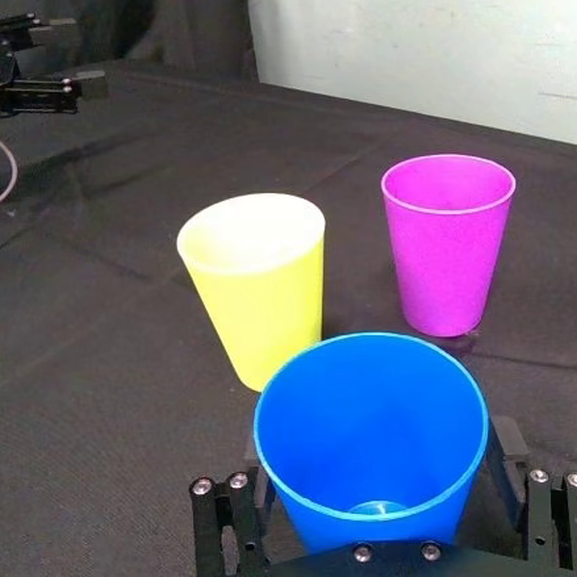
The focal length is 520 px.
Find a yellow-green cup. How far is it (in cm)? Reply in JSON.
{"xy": [253, 281], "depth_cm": 20.1}
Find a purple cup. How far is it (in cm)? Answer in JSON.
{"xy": [447, 241], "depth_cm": 23.4}
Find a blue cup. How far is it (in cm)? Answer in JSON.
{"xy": [372, 433], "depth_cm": 18.2}
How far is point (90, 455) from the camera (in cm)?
23.3
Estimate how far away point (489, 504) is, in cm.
20.4
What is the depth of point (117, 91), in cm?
69.0
